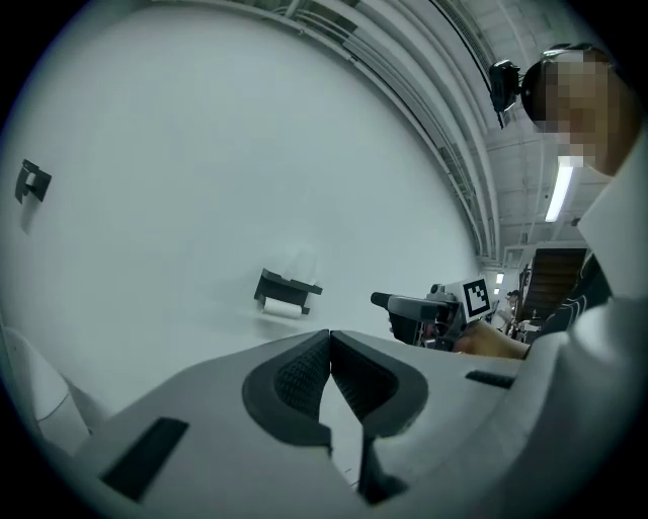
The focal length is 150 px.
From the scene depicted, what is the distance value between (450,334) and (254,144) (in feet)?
2.26

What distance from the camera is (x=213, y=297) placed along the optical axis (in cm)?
36.7

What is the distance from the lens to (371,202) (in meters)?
0.69

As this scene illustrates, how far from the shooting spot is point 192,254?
34.0 centimetres

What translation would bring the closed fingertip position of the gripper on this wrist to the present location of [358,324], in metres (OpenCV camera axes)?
(0.143, 0.252, 0.544)

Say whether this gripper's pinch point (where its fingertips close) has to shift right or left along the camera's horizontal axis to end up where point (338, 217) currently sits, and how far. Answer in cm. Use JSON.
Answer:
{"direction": "right", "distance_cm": 4.3}

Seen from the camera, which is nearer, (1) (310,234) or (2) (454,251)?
(1) (310,234)

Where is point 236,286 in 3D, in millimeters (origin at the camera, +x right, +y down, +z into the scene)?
(-259, 83, 403)

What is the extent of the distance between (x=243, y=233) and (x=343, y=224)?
1.222ft

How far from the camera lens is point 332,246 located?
0.58 meters

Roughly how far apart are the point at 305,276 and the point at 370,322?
0.42m

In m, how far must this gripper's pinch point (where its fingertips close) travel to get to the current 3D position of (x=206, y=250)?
0.43

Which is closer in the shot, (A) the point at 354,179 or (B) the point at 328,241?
(B) the point at 328,241

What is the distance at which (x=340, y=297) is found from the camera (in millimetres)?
598

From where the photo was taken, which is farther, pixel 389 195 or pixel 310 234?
pixel 389 195

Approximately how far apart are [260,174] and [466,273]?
113.41 inches

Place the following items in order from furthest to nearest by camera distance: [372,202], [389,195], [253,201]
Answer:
[389,195]
[372,202]
[253,201]

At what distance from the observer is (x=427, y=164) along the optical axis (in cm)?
112.5

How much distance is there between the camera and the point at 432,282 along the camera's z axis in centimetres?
110.1

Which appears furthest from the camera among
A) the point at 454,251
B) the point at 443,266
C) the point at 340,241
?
the point at 454,251

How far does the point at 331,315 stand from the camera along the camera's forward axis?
0.58 meters

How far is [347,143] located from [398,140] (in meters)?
0.57

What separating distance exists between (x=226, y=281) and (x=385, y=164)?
944 mm

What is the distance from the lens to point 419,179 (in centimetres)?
99.8

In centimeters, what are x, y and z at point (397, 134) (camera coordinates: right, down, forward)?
(52.0, -89.9, 87.3)

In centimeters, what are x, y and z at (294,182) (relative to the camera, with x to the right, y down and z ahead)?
(-10.9, -25.9, 49.2)

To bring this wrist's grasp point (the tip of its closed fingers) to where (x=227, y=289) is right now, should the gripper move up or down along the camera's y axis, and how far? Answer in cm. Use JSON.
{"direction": "down", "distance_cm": 3.7}
